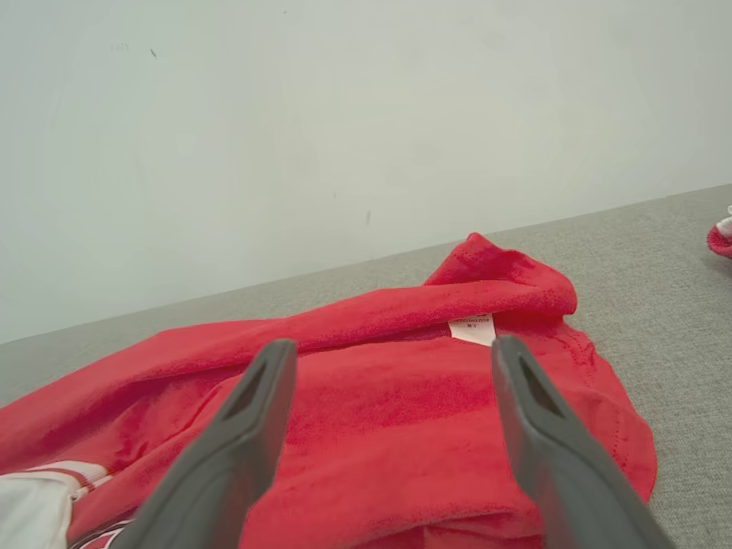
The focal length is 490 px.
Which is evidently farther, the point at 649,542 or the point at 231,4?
the point at 231,4

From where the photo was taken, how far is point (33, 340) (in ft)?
1.789

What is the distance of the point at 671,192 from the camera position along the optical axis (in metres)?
0.587

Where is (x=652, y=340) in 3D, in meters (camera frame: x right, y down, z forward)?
(0.156, 0.035, 0.249)

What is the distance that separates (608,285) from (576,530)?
284 mm

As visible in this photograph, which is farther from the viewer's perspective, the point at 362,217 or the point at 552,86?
the point at 362,217

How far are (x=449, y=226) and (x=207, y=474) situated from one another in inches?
23.56

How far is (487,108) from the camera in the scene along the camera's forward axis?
0.587 metres

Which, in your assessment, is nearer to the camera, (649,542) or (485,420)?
(649,542)

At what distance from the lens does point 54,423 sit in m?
0.271

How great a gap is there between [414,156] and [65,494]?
51.1 cm

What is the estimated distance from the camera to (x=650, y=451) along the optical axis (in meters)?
0.183

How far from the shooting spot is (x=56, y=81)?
649 millimetres

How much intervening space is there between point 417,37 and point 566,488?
1.913ft

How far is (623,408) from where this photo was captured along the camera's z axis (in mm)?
196

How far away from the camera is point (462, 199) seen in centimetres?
63.3

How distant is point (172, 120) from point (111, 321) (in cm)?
27.0

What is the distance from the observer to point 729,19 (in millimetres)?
510

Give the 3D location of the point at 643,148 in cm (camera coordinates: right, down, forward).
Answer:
(33.2, -15.2, 57.5)

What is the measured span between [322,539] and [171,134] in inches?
23.71

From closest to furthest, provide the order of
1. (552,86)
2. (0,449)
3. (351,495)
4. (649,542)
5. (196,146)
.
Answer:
(649,542), (351,495), (0,449), (552,86), (196,146)

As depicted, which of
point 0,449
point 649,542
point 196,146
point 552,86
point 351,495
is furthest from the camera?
point 196,146

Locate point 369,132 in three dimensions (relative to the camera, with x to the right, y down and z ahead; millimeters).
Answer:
(7, -170, 618)
